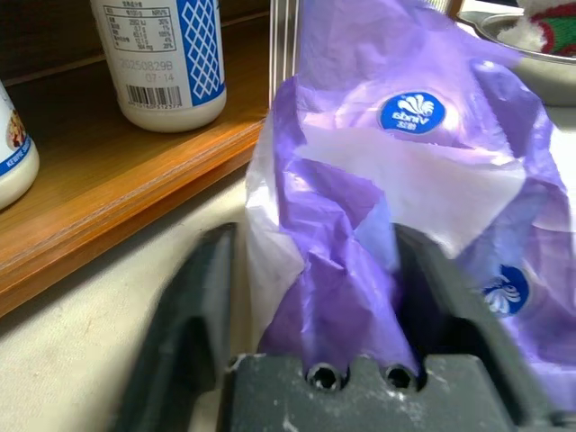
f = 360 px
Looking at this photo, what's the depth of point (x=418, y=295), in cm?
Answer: 8.2 centimetres from the camera.
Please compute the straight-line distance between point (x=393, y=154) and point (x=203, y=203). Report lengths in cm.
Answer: It's about 9.8 centimetres.
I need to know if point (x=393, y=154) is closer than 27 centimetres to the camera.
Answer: yes
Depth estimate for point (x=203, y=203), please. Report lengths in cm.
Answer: That's 17.2 centimetres.
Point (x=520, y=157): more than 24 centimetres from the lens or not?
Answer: no
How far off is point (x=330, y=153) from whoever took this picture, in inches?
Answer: 4.1 inches, roughly.
